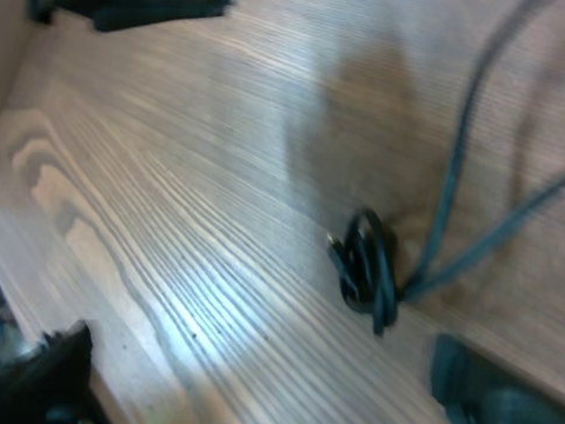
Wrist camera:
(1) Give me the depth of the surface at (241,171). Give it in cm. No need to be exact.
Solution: Somewhere near 31 cm.
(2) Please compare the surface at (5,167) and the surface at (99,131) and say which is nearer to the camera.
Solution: The surface at (99,131) is nearer the lens.
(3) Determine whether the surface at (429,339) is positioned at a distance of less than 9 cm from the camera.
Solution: no
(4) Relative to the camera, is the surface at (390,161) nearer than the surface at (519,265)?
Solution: no
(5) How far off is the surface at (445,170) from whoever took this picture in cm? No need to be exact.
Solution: 23 cm.
